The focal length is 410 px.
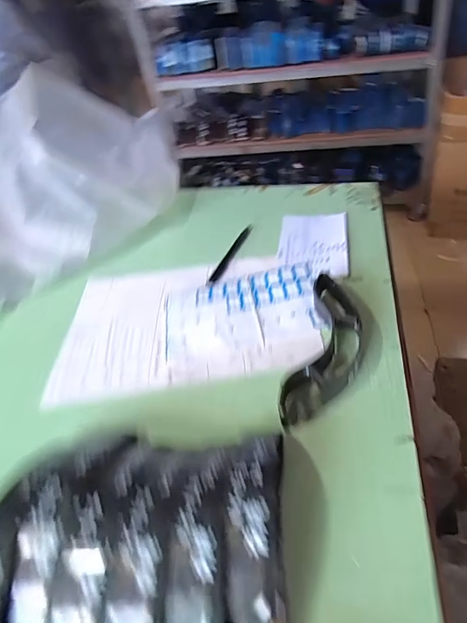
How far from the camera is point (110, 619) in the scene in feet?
1.06

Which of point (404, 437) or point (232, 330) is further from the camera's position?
point (232, 330)

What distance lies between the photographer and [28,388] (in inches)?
26.73

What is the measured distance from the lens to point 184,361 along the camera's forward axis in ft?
1.66

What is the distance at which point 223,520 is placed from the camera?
337 mm

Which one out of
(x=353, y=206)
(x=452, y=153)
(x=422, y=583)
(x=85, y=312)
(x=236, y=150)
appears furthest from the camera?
(x=236, y=150)

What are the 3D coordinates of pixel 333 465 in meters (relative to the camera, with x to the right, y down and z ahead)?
(0.094, 0.130, 0.401)

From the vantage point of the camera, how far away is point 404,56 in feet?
4.12

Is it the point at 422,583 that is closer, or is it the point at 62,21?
the point at 422,583

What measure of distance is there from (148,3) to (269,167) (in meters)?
0.83

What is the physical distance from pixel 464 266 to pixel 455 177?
1.150 ft

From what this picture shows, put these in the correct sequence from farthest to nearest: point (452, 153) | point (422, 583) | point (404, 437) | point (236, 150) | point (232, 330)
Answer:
point (236, 150), point (452, 153), point (232, 330), point (404, 437), point (422, 583)

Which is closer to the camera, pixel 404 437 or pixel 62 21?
pixel 404 437

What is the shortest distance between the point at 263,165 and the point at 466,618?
1772 mm

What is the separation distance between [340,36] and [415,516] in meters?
1.57

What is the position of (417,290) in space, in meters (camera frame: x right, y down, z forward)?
(0.713, -0.097, 1.526)

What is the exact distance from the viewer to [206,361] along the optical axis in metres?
0.50

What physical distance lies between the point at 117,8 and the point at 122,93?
1.119 ft

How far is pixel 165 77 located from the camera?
1.45 m

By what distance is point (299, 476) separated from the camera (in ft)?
1.32

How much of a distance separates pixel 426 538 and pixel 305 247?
376 millimetres

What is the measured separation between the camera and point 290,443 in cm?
42.0

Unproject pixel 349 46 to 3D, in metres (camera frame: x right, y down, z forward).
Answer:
(0.422, -0.969, 1.295)
